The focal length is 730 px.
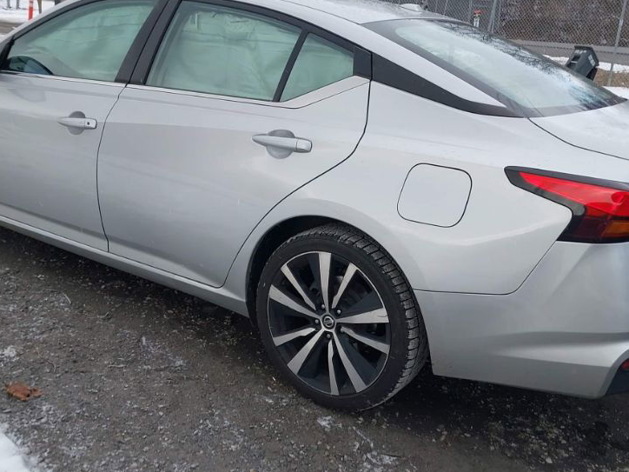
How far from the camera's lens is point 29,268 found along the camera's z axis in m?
4.00

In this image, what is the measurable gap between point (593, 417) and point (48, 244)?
305 centimetres

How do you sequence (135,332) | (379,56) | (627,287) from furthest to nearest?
(135,332)
(379,56)
(627,287)

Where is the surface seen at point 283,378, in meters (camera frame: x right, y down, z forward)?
(-0.13, 0.59, 3.03)

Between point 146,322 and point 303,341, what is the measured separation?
3.15 feet

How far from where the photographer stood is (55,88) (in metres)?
3.54

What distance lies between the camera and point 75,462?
244 centimetres

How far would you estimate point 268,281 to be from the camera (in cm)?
287

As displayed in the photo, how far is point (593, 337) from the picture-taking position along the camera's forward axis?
91.7 inches

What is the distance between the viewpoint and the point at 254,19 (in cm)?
312

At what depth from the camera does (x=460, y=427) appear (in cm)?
280

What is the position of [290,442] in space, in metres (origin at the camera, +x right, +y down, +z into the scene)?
(-0.09, 0.74, 2.63)

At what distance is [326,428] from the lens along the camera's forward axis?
2738 mm

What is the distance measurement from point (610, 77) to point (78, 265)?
42.8ft

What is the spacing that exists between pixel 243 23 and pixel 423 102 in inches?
38.7

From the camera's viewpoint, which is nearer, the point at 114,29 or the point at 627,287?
the point at 627,287

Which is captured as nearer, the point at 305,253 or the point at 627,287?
the point at 627,287

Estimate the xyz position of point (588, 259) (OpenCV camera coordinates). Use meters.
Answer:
(0.85, 0.07, 2.26)

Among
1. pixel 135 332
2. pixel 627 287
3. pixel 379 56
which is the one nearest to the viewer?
pixel 627 287

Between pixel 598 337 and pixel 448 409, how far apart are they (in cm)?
79

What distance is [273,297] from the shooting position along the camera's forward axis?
2.88 m

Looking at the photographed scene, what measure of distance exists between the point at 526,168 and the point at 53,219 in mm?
2338

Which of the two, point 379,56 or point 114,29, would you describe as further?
point 114,29
